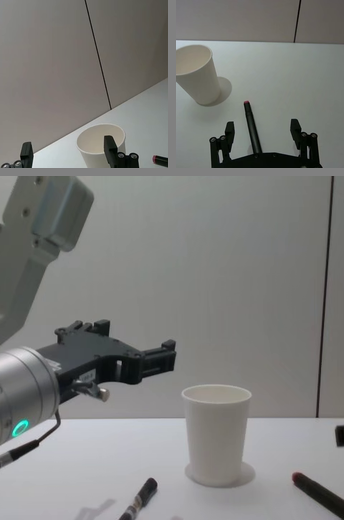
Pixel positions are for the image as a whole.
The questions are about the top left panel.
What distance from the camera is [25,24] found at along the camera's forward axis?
1.449 feet

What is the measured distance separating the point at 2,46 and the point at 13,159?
30.6 centimetres

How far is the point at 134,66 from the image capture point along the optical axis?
0.676m

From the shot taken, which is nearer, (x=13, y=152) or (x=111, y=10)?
(x=13, y=152)

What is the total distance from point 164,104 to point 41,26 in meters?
0.450

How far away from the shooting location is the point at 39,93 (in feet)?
1.597

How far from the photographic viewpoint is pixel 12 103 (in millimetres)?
447

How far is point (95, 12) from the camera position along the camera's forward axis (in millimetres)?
554

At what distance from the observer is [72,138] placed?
1.747 ft

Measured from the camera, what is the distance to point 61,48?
507 millimetres

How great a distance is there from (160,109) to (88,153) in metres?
0.368

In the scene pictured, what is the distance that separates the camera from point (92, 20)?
55.1 centimetres

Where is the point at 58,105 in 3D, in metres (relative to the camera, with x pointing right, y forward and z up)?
(-0.076, 0.524, -0.065)

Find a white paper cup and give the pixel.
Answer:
[100, 149]

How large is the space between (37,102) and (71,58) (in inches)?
6.40

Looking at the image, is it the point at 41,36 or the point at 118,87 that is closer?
the point at 41,36

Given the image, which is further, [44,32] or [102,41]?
[102,41]

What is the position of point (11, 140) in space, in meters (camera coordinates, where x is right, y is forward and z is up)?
(-0.196, 0.456, -0.153)
